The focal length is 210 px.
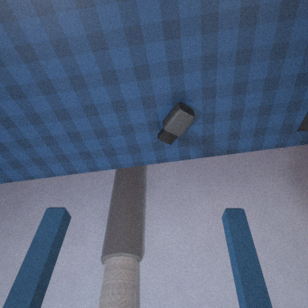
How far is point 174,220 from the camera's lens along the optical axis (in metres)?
0.514

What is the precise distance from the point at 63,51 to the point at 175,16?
0.311ft

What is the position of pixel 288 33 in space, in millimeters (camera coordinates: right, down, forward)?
(110, -98, 163)

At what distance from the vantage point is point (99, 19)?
0.159m

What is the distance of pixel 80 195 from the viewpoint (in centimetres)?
62.8

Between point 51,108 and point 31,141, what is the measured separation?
5.6 centimetres

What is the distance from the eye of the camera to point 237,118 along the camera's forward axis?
8.70 inches

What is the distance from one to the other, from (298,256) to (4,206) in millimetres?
782

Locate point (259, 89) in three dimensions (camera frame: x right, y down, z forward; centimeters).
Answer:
(10.3, -6.3, 19.7)

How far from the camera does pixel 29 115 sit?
22.0 cm

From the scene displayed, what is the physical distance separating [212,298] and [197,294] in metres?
0.027

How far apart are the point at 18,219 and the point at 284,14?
71.9cm

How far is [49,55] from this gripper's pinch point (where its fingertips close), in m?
0.153

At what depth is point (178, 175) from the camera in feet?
2.007

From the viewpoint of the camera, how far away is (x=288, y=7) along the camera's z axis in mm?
151

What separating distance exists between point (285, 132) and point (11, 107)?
0.295 m

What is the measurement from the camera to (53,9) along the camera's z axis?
15.6 centimetres

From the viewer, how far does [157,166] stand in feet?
2.146

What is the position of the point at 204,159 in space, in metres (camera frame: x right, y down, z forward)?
(0.160, 0.016, 0.639)
